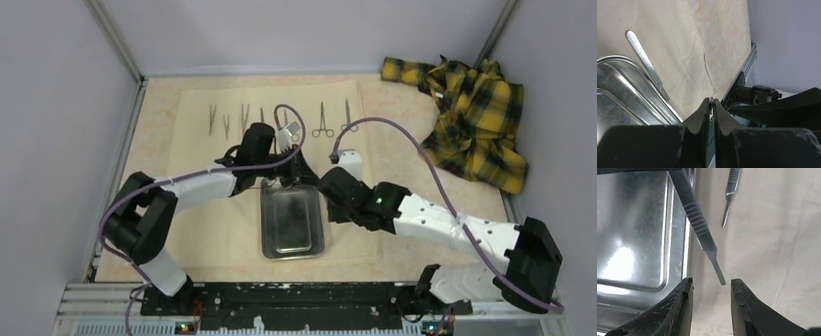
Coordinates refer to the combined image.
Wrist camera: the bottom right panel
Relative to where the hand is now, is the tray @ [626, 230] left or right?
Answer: Left
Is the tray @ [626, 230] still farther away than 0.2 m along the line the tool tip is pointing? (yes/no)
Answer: No
